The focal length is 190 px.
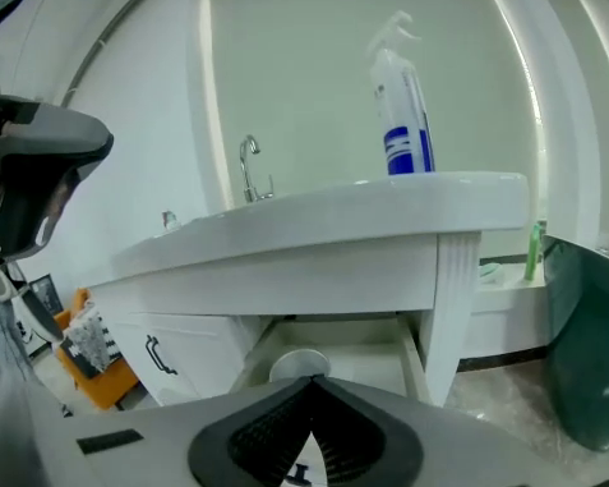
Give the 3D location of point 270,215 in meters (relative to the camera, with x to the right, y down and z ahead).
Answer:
(-0.032, -0.027, 0.181)

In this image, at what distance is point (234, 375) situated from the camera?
1.040ft

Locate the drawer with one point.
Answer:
(410, 354)

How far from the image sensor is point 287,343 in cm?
36.9

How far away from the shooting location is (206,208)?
795 millimetres

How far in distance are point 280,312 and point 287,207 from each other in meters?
0.148

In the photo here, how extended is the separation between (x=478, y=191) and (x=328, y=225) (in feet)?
0.423

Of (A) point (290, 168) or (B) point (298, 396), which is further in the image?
(A) point (290, 168)

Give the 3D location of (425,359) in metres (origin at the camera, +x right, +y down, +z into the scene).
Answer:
(0.165, 0.151, 0.197)

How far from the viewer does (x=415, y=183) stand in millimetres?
138

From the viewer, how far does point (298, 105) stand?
0.777 meters

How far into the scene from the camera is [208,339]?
1.007 feet

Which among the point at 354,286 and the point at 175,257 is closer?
the point at 354,286

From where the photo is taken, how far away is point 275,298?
0.802 feet

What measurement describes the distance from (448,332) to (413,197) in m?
0.173

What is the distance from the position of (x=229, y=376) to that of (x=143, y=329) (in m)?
0.271

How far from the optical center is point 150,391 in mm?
540
